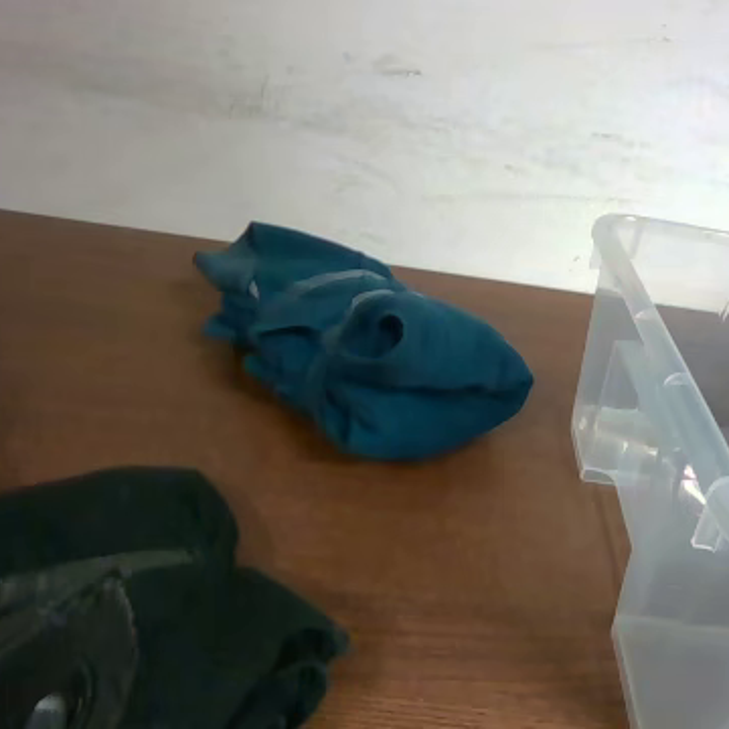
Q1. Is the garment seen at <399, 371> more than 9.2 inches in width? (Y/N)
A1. N

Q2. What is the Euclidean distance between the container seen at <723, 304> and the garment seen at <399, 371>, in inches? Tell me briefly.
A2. approx 8.3 inches

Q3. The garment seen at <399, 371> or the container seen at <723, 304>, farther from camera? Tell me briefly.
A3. The container lies farther out.

